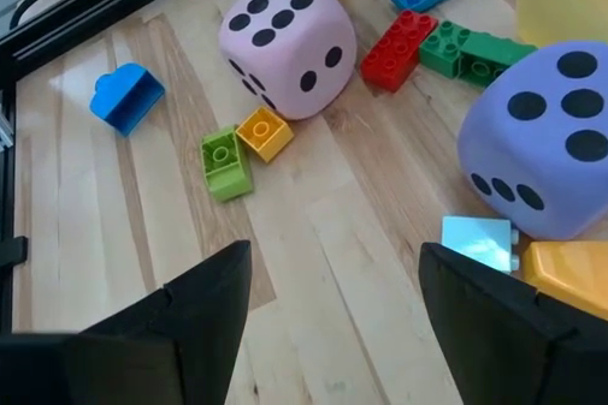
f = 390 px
Question: If the photo were rotated 360 degrees, which side would the purple die at [571, 135] end up on, left or right?
Answer: right

Question: Which half of the frame is the better place to drop a tool that must not touch the purple die at [571, 135], left or right?
Answer: left

Question: If my eyes are on the blue block at [127, 95] and I'm where the camera is, should I glance right or left to spot the pink die at [289, 45]?
Answer: right

Question: If things can only be pushed rightward in the camera's view, which of the blue block at [127, 95] or the orange block at [265, 133] should be pushed to widen the gap between them?
Answer: the orange block

Question: When a scanner sweeps this picture from top to bottom, does it reach the pink die at [289, 45] later than the purple die at [571, 135]?
Answer: no

Question: If the purple die at [571, 135] and the pink die at [289, 45] were towed in a line straight toward the camera, would the pink die at [289, 45] be in front?
Answer: no

